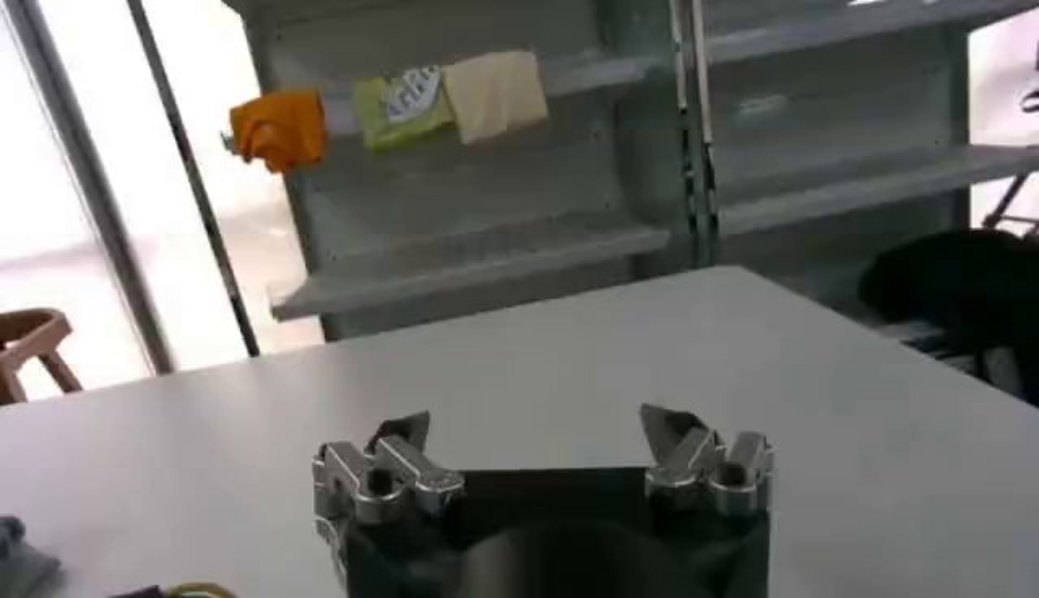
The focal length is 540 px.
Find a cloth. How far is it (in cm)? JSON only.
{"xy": [276, 124], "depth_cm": 107.4}
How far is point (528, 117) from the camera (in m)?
1.11
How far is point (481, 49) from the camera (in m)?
1.44
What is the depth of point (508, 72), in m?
1.09
